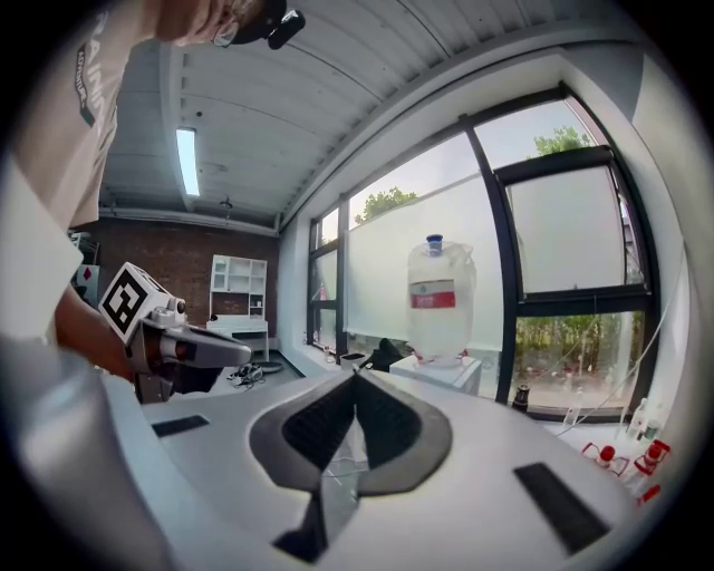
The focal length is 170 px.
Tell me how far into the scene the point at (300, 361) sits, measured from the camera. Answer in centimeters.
The camera is 221.3cm from the point at (300, 361).
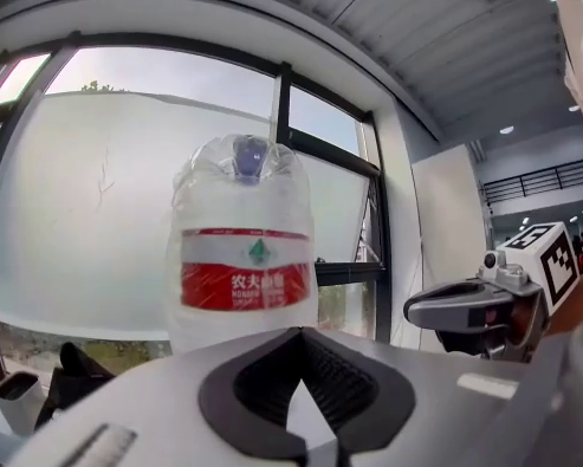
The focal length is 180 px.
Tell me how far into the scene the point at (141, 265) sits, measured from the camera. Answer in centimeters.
The camera is 65.9cm from the point at (141, 265).
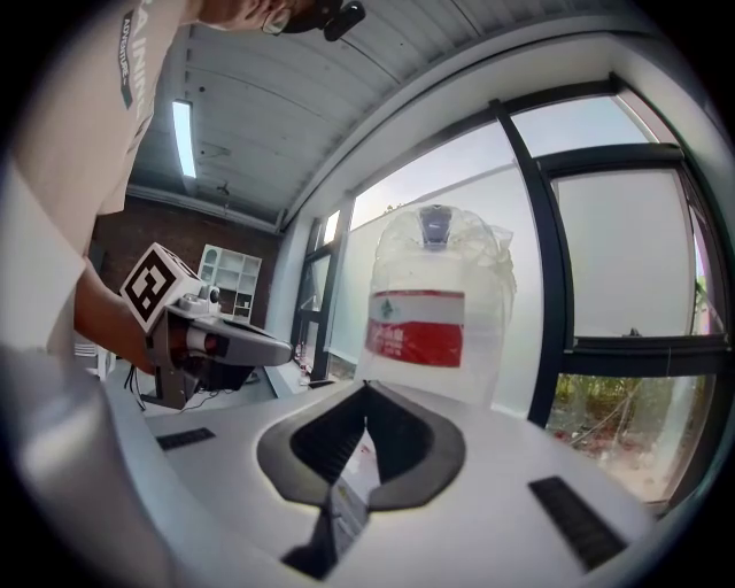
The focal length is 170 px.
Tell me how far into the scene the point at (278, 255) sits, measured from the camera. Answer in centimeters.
The camera is 300.7cm from the point at (278, 255).
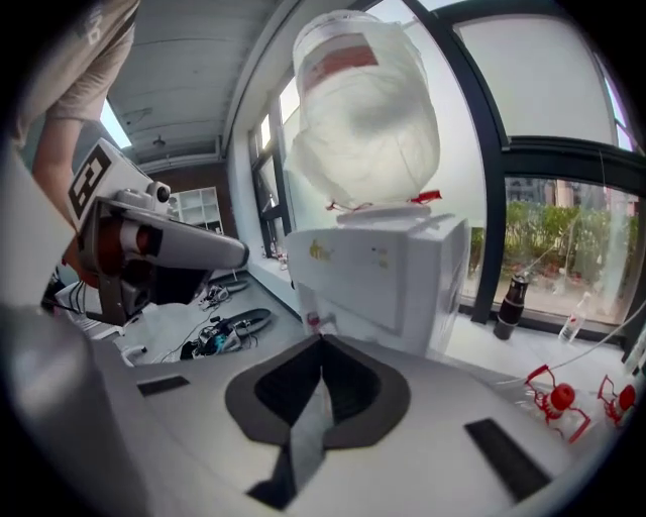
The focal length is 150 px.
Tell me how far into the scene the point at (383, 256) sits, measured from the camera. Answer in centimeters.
The camera is 13.5cm from the point at (383, 256).
